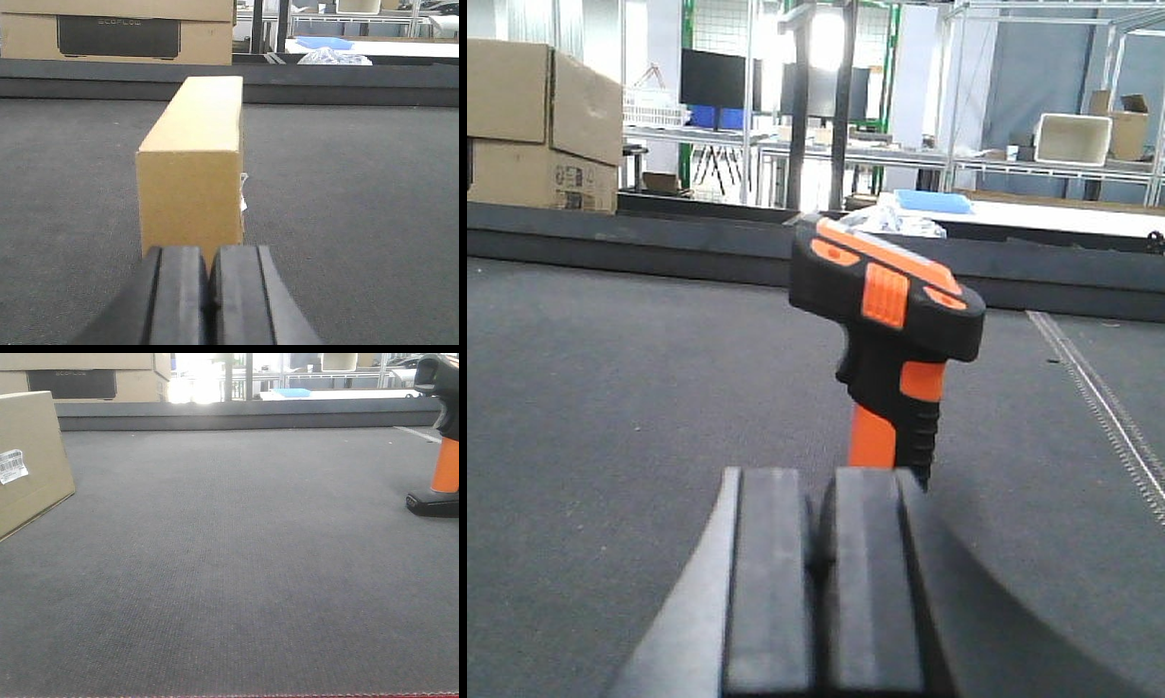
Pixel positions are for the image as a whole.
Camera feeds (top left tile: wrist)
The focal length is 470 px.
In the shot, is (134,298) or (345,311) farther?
(345,311)

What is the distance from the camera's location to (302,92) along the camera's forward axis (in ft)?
3.295

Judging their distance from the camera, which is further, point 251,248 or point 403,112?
point 403,112

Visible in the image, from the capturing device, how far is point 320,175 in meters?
0.643

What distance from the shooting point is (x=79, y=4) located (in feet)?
3.004

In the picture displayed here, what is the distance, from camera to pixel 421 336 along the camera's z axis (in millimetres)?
359

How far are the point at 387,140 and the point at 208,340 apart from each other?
30.30 inches

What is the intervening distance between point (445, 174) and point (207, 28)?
53.7cm

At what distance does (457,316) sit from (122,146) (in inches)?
19.12

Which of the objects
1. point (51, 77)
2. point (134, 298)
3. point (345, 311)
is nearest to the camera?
point (134, 298)

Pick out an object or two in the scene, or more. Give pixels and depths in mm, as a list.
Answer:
- stacked carton [115, 4]: 923 mm
- dark panel [118, 36]: 947 mm
- package [192, 165]: 255 mm

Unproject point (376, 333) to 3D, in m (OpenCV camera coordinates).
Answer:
(0.106, 0.116, 0.358)

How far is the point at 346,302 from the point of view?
390mm

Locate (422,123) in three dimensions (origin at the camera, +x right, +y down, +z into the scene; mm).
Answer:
(358, -92, 905)

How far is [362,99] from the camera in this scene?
1.020 meters

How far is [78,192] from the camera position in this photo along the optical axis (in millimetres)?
543

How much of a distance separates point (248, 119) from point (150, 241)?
0.634m

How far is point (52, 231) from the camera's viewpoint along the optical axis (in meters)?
0.461
